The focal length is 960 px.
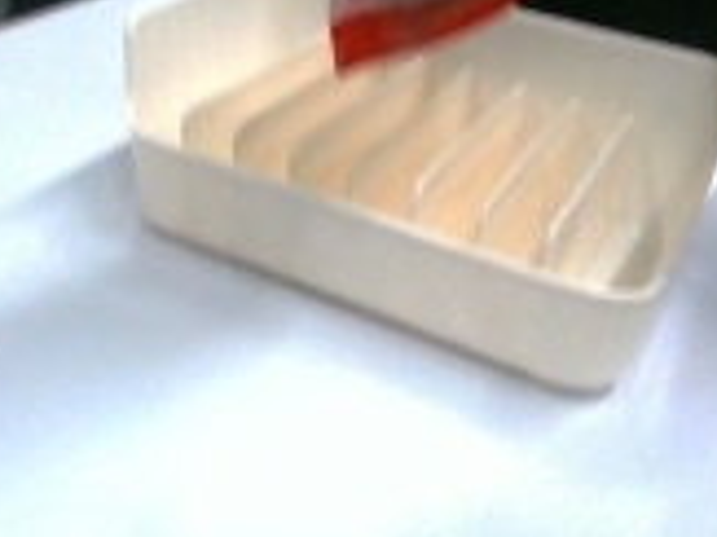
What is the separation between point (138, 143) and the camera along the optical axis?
384mm

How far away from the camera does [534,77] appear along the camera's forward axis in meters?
0.433

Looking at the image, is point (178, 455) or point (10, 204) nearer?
point (178, 455)

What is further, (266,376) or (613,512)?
(266,376)

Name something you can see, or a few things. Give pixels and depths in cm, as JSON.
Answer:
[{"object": "tray", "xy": [433, 182], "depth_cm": 35.5}]

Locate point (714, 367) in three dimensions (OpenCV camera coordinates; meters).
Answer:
(0.136, 0.037, 0.380)

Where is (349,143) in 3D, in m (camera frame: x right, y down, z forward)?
(-0.004, -0.051, 0.381)

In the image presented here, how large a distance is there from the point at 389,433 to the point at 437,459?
19mm

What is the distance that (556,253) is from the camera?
34.7 centimetres

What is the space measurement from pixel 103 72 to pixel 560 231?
1.085ft

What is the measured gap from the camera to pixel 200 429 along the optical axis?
0.320 meters

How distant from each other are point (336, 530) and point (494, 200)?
127 mm

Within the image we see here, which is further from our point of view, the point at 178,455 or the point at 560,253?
the point at 560,253

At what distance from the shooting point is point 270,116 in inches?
14.94

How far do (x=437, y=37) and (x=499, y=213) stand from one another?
0.082m

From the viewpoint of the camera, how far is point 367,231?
348 mm

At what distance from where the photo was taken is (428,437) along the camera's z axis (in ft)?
1.080

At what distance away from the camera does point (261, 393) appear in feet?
1.106
